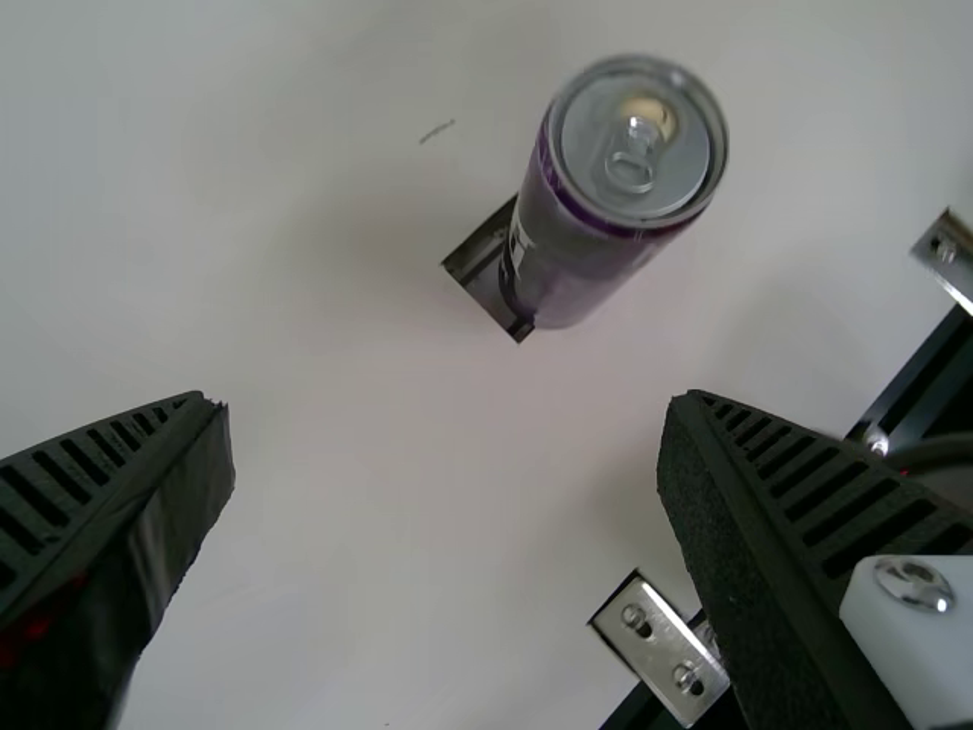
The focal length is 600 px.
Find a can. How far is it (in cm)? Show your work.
Position in the image: (627, 166)
Edges: (541, 124), (657, 251)
Span in the image = sqrt((657 - 541)^2 + (251 - 124)^2) = 172 px
Physical span: about 5.2 cm
Depth = focal length * physical span / span in the image = 600 * 5.2 / 172 = 18.1 cm
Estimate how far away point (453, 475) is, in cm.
30.4
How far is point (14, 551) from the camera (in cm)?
7.3
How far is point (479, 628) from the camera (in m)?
0.29
